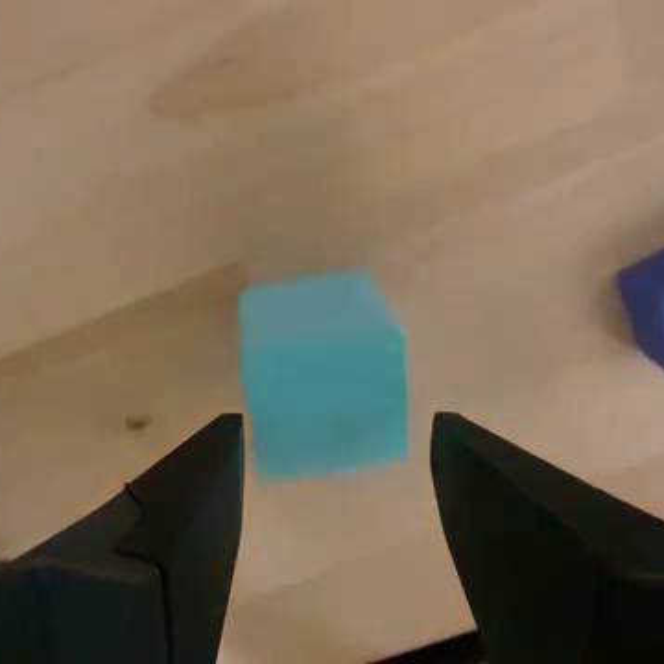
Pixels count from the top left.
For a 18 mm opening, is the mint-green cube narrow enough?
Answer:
no
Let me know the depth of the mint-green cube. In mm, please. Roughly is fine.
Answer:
From the viewpoint of this photo, the mint-green cube is 119 mm away.
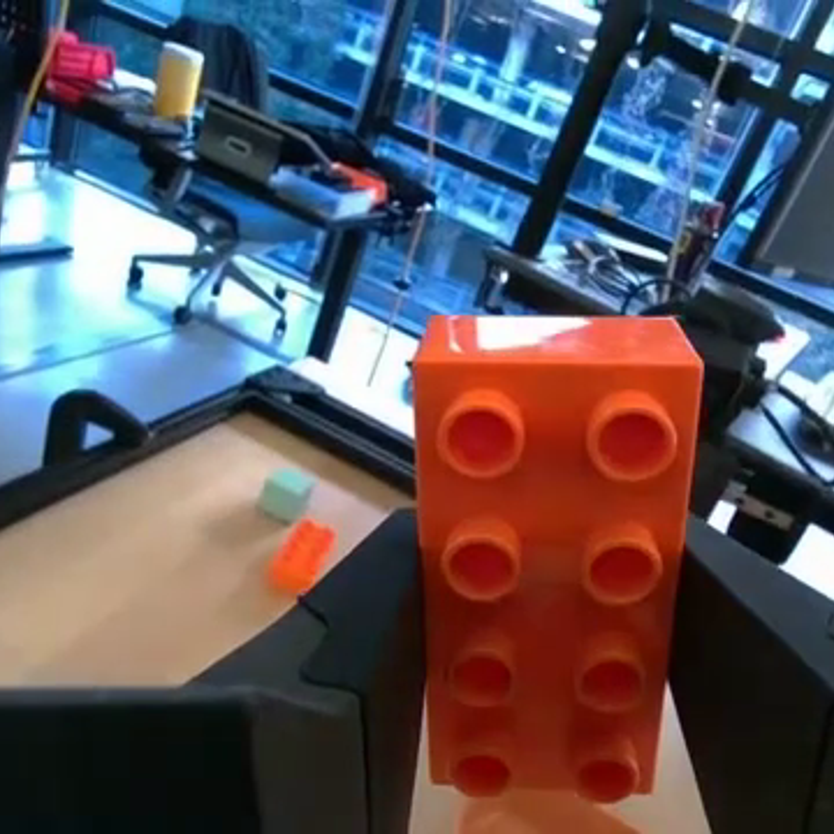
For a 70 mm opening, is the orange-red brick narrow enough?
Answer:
yes
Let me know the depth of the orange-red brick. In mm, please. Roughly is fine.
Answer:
From the viewpoint of this photo, the orange-red brick is 90 mm away.
